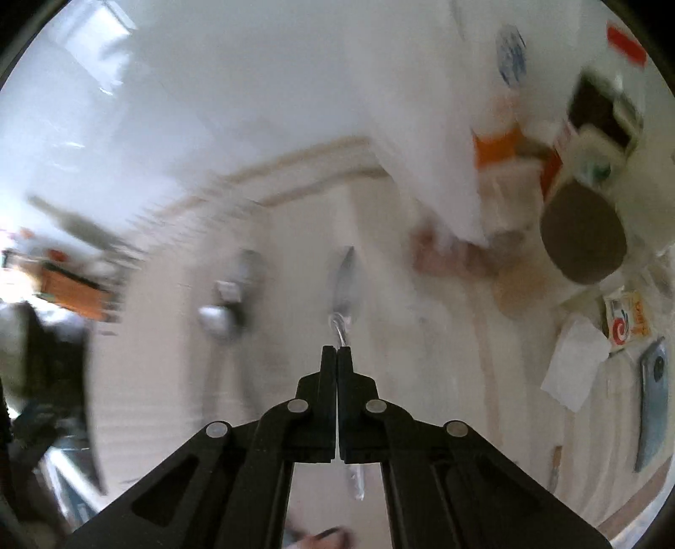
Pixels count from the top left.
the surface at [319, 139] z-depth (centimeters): 21.9
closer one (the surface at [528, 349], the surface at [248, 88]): surface at [248, 88]
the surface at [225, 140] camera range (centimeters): 19.5
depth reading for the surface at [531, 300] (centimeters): 20.9
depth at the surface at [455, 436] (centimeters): 6.1
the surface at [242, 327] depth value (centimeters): 28.0
